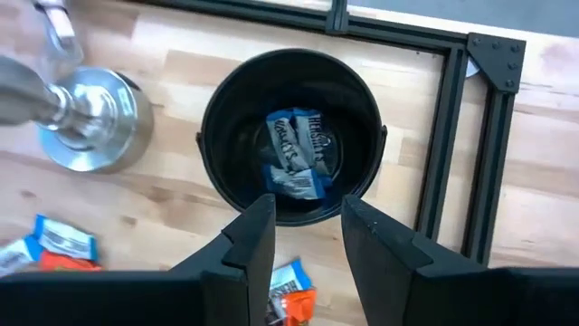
To aim directly at the black cup, the end effector must shift, in its own camera frame, up.
The axial distance from the jaws to the black cup is 0.21 metres.
For the fingers to line up with the black cup, the hand should shift 0.01 metres left.
